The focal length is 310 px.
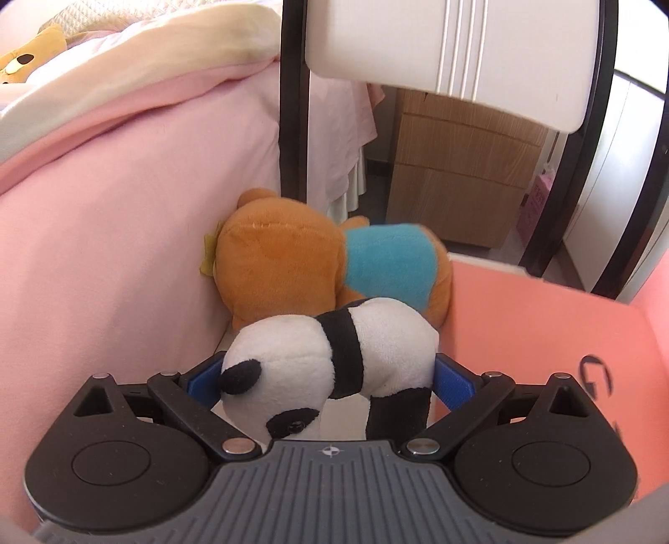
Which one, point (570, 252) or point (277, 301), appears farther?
point (570, 252)

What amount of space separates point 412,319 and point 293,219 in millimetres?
132

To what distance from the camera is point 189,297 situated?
19.8 cm

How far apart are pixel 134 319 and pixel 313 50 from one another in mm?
270

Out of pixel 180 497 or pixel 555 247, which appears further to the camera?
pixel 555 247

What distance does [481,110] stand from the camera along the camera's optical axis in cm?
60.3

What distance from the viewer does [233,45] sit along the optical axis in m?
0.232

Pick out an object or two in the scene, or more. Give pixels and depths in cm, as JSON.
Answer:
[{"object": "orange bear", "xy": [293, 268], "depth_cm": 21.4}, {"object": "bed", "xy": [105, 176], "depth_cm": 14.9}, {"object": "panda", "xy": [330, 356], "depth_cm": 10.8}]

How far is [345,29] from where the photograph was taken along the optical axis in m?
0.218

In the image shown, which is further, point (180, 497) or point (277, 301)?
point (277, 301)

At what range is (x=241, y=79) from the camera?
0.274 m

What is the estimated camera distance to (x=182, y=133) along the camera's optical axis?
0.198 m

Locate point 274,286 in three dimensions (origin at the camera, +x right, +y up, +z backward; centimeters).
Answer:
(-3.9, -0.4, -21.1)

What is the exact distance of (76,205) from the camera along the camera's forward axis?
0.130 metres

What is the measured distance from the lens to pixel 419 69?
0.231m

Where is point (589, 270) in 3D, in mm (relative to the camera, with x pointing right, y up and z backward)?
(805, 30, -727)

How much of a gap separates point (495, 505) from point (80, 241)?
0.191 meters

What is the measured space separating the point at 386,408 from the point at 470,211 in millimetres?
839
